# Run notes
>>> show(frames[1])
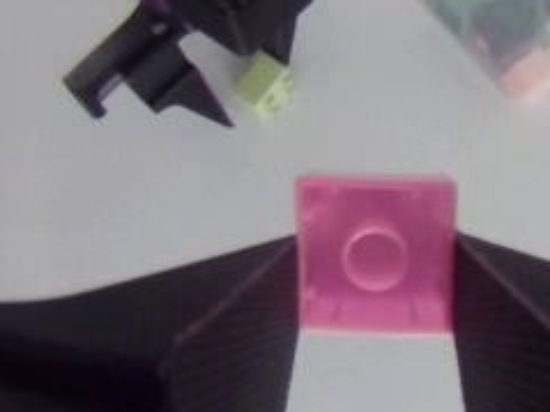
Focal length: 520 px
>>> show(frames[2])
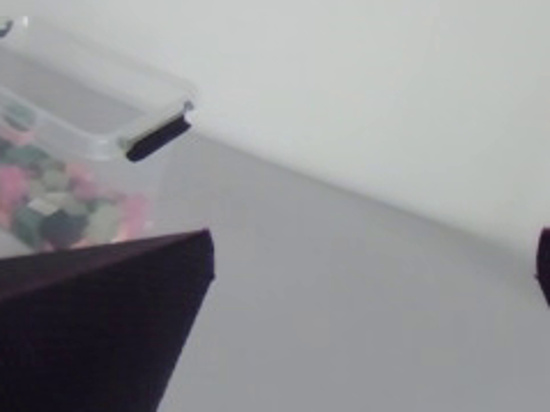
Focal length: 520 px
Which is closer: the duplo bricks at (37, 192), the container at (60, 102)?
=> the duplo bricks
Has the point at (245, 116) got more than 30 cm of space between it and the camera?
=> yes
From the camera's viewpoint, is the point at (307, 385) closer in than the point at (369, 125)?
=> yes
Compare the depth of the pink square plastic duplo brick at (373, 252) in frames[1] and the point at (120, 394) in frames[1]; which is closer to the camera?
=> the point at (120, 394) in frames[1]
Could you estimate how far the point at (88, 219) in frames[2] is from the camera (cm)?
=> 45.0 cm
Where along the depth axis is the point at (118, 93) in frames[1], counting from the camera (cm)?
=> 35.9 cm
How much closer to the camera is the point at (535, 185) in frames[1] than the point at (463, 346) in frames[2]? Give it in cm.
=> 27.7 cm
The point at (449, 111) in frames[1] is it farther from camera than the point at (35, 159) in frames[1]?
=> no
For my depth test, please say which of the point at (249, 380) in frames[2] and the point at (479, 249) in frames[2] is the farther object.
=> the point at (479, 249) in frames[2]
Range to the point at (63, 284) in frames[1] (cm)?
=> 33.9 cm
